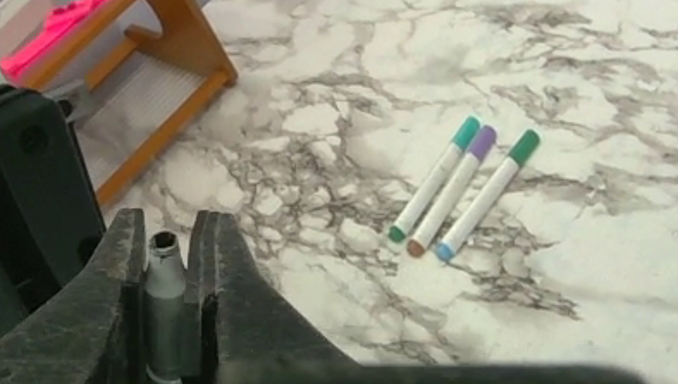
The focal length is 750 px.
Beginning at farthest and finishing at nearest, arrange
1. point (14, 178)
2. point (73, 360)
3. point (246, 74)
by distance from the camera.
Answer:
1. point (246, 74)
2. point (14, 178)
3. point (73, 360)

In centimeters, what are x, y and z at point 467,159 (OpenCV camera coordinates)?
(9.5, -2.6, 59.3)

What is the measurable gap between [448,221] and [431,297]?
64 mm

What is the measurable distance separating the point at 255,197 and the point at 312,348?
56.8 cm

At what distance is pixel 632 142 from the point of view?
56.3 cm

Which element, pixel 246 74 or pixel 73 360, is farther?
pixel 246 74

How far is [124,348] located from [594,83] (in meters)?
0.58

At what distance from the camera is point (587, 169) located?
0.56 metres

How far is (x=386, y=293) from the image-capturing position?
0.54 metres

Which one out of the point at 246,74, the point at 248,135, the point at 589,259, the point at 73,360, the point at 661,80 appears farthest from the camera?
the point at 246,74

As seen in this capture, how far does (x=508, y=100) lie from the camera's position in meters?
0.62

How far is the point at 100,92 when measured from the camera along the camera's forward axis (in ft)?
2.68

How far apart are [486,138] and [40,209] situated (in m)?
0.46

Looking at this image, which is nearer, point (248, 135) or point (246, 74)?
point (248, 135)

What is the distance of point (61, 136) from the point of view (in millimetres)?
184

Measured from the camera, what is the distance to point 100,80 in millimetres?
815

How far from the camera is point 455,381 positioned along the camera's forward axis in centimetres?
3.6

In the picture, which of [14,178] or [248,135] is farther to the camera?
[248,135]

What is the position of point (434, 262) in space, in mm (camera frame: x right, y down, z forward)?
(64, 48, 547)

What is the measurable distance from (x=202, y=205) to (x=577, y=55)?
33.6 cm

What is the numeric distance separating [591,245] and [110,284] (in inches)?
18.22

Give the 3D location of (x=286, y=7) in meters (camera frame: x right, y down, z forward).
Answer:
(-0.059, -0.204, 0.817)

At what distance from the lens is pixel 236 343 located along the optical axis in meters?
0.08
